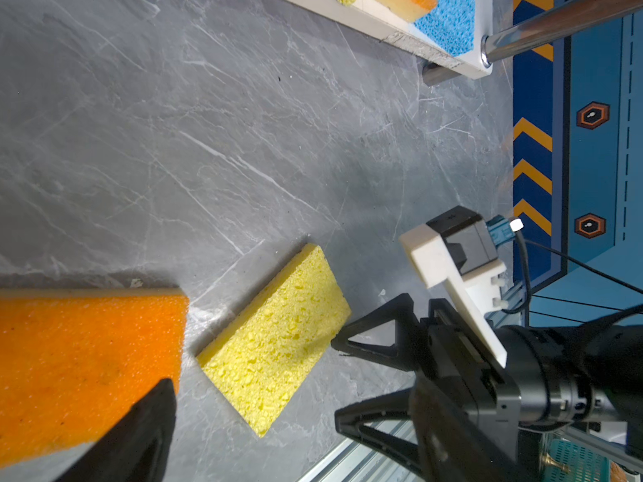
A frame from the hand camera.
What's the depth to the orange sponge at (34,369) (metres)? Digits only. 0.114
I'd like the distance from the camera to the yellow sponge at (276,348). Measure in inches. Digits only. 8.4
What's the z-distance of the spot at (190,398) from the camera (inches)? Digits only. 7.3
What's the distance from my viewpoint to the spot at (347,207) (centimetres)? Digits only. 27.9
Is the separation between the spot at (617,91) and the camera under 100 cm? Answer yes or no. Yes
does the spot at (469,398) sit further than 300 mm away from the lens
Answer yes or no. No
